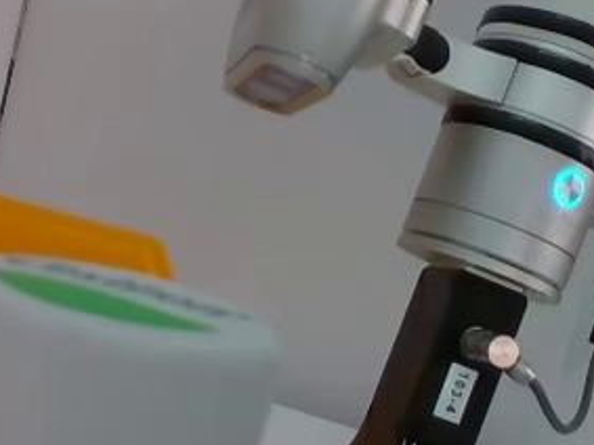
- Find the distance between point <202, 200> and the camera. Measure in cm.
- 84.5 cm
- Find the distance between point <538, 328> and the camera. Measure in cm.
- 81.1 cm
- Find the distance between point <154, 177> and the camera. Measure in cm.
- 85.0 cm
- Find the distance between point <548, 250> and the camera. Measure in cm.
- 40.6 cm
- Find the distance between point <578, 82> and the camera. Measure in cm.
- 41.0 cm
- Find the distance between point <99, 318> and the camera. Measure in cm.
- 11.0 cm
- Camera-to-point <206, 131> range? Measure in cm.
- 84.1 cm
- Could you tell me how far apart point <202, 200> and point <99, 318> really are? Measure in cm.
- 73.7 cm
